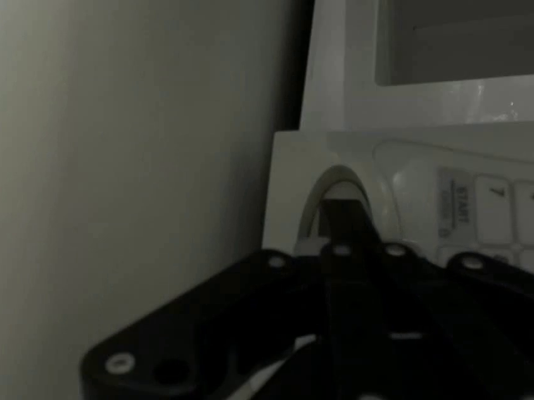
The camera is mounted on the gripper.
- How much does the button near <493, 209> measure along its longest side?
a: 5 cm
b: 2 cm
c: 1 cm
- b
